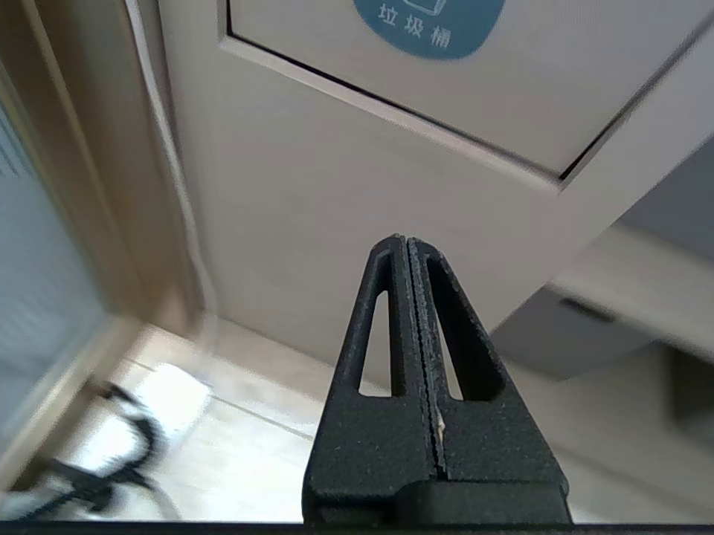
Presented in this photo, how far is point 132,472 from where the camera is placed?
70.0cm

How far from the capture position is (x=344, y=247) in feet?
1.823

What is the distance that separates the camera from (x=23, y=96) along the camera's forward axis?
15.44 inches

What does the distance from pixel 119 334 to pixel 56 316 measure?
0.162 meters

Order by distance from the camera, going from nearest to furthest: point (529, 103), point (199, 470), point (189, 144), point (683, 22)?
point (683, 22) → point (529, 103) → point (189, 144) → point (199, 470)

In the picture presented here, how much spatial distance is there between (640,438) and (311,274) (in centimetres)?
69.3

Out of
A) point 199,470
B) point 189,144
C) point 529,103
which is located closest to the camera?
point 529,103

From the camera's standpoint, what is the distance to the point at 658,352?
3.161 feet

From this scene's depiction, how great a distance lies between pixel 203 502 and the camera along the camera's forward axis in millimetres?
719

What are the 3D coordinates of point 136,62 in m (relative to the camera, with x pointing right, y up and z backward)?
(-0.167, 0.156, -0.372)

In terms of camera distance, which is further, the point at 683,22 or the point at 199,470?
the point at 199,470

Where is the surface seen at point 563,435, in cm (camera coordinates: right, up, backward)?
(36.1, -29.5, -84.4)

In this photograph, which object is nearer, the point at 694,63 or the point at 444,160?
the point at 694,63

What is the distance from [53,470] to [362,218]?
56.0cm

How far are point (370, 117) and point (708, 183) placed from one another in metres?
0.340

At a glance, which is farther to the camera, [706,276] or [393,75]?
[706,276]

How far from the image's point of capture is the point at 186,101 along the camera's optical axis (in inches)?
17.56

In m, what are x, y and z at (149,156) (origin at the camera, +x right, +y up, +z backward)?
(-0.201, 0.108, -0.474)

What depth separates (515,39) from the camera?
314 millimetres

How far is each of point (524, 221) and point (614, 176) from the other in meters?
0.087

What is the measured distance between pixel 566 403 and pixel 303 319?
0.508 meters

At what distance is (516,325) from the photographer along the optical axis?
0.771 m

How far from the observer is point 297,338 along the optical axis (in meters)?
0.812
